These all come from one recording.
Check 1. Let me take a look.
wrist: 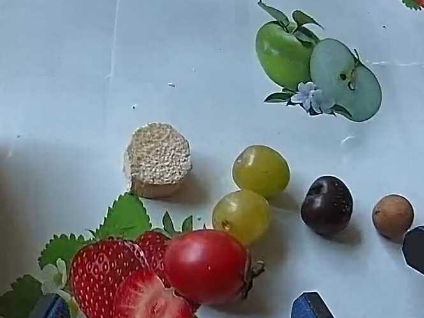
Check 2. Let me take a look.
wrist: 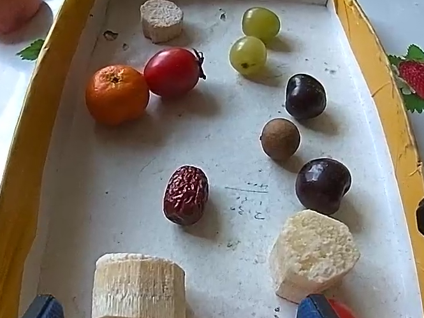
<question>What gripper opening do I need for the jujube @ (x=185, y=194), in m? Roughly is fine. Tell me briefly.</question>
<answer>0.02 m or so.</answer>
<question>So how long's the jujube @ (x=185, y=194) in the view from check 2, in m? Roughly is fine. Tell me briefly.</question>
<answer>I'd guess 0.03 m.</answer>
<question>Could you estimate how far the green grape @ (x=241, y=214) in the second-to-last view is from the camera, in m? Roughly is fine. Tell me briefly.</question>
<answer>Close to 0.16 m.</answer>
